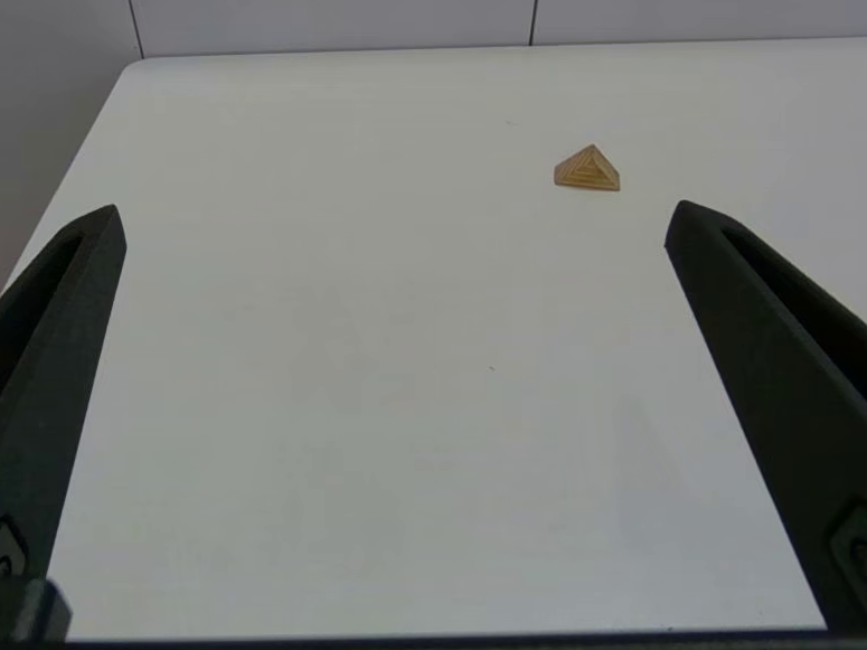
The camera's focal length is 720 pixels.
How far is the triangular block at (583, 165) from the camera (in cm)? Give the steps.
Real span ≈ 4.1 cm
Opposite edges: (559, 164), (615, 168)
Apparent span = sqrt((615 - 559)^2 + (168 - 164)^2) = 56 px
Depth = focal length * real span / apparent span = 720 * 4.1 / 56 = 52.7 cm
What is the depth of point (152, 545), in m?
0.336
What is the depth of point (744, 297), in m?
0.098
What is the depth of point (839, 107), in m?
0.624
